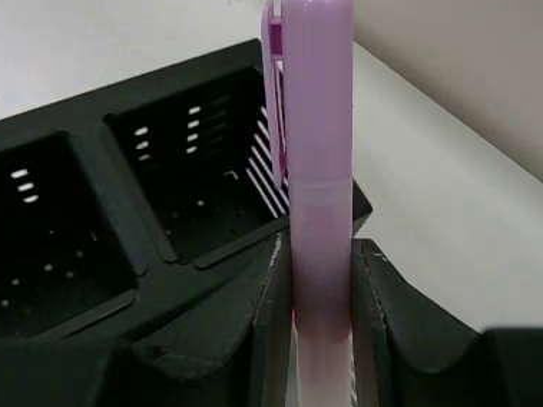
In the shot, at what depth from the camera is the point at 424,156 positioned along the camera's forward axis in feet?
1.378

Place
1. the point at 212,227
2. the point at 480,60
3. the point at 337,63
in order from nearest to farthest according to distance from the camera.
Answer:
the point at 337,63, the point at 212,227, the point at 480,60

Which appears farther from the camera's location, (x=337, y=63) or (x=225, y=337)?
(x=337, y=63)

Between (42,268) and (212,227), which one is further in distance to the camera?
(212,227)

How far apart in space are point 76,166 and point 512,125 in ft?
1.064

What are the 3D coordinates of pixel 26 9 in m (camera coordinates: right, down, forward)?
(-0.179, -0.142, 0.419)

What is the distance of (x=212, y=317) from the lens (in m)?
0.092

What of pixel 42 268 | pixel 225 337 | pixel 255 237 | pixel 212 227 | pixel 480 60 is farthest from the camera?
pixel 480 60

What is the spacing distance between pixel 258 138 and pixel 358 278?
7.87 inches

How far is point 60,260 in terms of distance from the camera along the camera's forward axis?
324 millimetres

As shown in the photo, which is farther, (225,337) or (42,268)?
(42,268)

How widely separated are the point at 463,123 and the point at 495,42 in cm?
8.0

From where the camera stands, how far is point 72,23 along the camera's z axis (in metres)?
0.420

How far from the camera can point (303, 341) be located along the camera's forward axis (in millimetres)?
136

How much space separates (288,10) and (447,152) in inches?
13.77

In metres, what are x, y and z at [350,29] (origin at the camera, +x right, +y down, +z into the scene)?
(0.015, -0.033, 0.104)

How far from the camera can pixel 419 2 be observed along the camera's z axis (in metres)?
0.398

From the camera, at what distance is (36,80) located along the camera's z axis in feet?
1.296

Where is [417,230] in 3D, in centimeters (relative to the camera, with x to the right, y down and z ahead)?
(10.3, 1.8, 39.2)

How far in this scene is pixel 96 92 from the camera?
0.819ft

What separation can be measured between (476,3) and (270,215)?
0.204m

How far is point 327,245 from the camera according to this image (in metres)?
0.123

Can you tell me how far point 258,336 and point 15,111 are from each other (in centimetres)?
35.2
